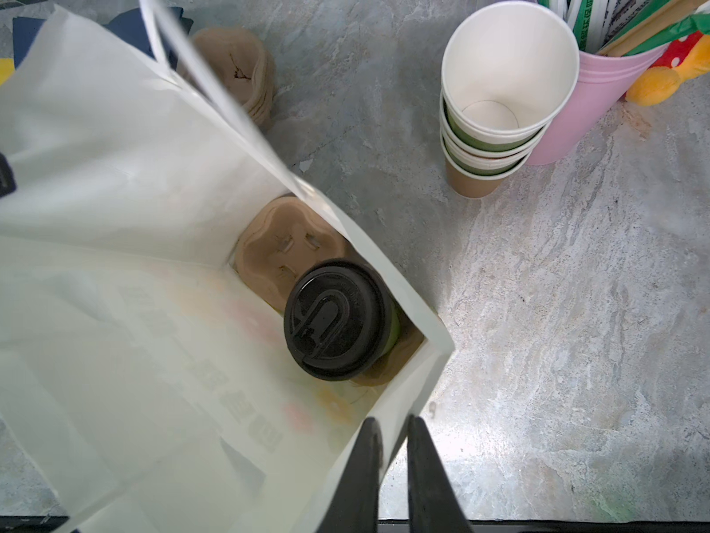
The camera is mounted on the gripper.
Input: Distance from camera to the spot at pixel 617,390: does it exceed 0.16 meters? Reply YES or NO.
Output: YES
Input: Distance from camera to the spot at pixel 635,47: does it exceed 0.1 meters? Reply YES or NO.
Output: YES
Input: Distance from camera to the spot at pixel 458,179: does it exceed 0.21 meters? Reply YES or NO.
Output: YES
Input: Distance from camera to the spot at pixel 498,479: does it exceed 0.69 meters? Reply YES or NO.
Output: NO
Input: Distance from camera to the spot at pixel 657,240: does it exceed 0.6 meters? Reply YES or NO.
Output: NO
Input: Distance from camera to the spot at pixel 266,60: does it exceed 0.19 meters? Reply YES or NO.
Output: YES
